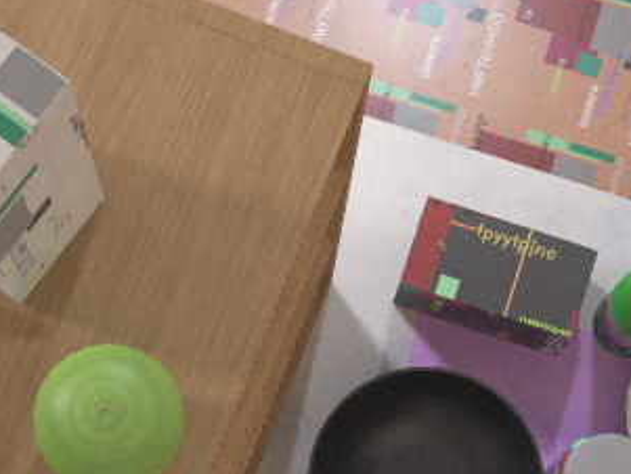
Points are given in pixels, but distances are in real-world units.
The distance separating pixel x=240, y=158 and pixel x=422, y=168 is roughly 1.9 feet.
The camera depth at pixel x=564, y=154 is 7.5 feet.
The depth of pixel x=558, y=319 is 5.0 feet.
